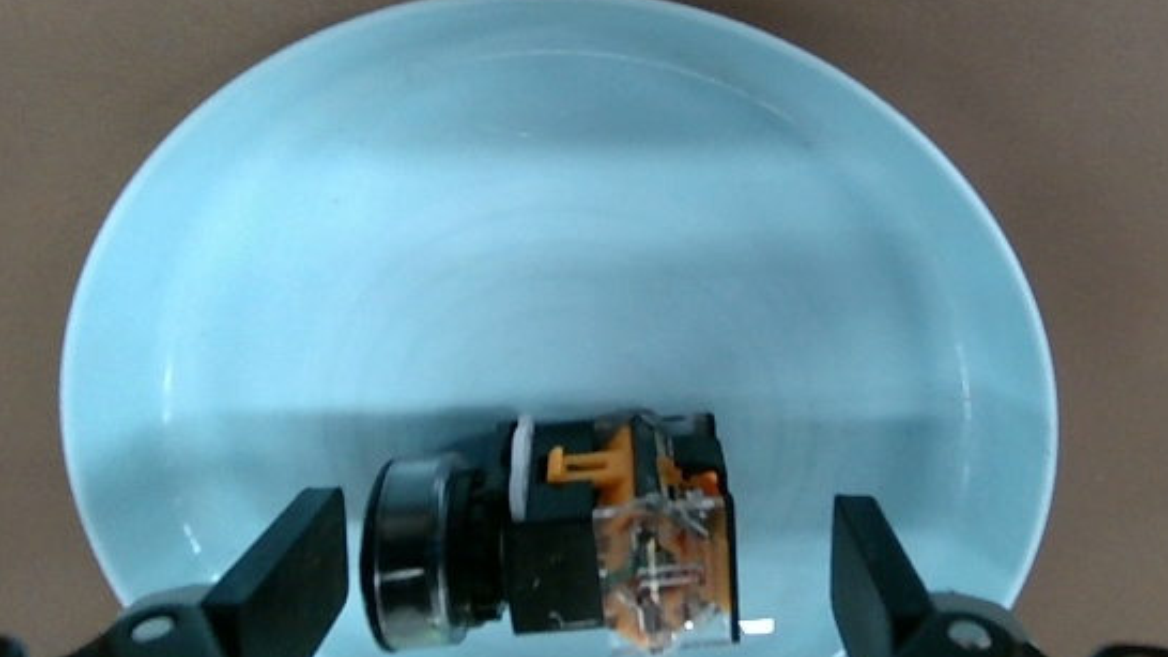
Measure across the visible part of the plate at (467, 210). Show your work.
Actual size ≈ 17.4 cm
Edge pixels: (65, 356), (1047, 356)
Size in pixels = 1047 - 65 = 982 px
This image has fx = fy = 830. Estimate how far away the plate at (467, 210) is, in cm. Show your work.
Distance = focal length * actual size / size in pixels = 830 * 17.4 / 982 = 14.7 cm
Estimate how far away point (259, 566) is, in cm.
12.0
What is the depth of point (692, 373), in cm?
16.8
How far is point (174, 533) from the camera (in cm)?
16.9
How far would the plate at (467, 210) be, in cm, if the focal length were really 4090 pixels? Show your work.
Distance = focal length * actual size / size in pixels = 4090 * 17.4 / 982 = 72.5 cm
